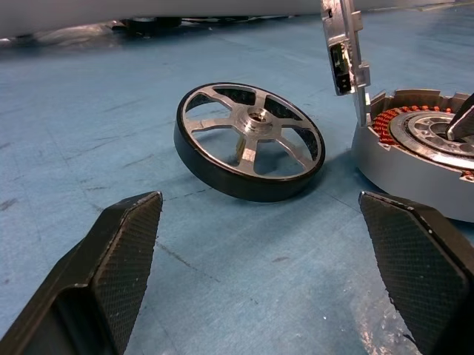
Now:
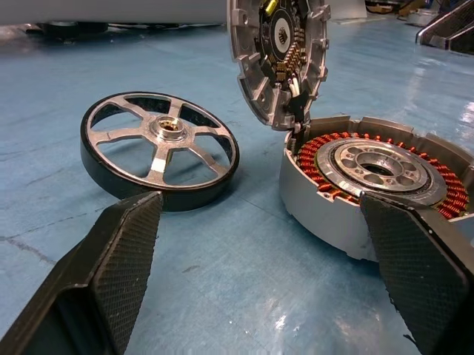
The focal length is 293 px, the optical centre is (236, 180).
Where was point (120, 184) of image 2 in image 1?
[212, 171]
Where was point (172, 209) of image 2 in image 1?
[258, 200]
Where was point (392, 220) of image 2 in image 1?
on the gripper
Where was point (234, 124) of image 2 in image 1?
[313, 118]
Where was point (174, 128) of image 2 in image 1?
[262, 119]
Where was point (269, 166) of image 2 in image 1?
[352, 162]
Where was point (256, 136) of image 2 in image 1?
[336, 131]
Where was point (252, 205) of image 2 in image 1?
[338, 201]
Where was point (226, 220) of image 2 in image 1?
[312, 214]
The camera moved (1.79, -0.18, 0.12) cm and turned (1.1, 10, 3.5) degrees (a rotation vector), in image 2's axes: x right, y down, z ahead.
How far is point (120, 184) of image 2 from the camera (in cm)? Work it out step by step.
Match in image 1: (212, 171)
Lens distortion: small
Corrected for the turn = (212, 171) rotated by (-1.1, -10, -3.5) degrees = (159, 180)
Parallax in x = 159 − 120 = 39 px
Pixels from centre = 159 − 236 = -77 px
Depth = (focal length × move right − pixels from centre × move ahead) / parallax = (293 × 1.79 − (-77) × 0.12) / 39 = (524.47 − (-9.24)) / 39 = 533.71 / 39 = 13.7 cm
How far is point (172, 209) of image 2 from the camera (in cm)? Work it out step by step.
Match in image 1: (258, 200)
Lens distortion: small
Corrected for the turn = (258, 200) rotated by (-1.1, -10, -3.5) degrees = (208, 206)
Parallax in x = 208 − 172 = 36 px
Pixels from centre = 208 − 236 = -28 px
Depth = (focal length × move right − pixels from centre × move ahead) / parallax = (293 × 1.79 − (-28) × 0.12) / 36 = (524.47 − (-3.36)) / 36 = 527.83 / 36 = 14.7 cm
